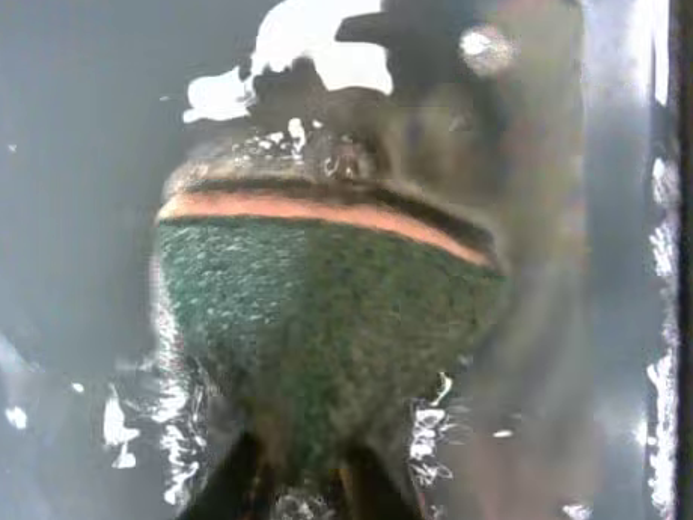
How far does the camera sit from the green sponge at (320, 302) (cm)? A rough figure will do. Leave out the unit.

8

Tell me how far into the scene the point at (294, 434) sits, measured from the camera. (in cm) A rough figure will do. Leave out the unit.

8

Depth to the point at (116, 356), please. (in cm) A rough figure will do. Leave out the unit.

10

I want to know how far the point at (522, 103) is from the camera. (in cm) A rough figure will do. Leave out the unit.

9

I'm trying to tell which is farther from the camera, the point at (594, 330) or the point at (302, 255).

point at (594, 330)

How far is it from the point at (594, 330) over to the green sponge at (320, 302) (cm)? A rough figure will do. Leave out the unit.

6

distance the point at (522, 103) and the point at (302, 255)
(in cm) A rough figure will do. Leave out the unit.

5

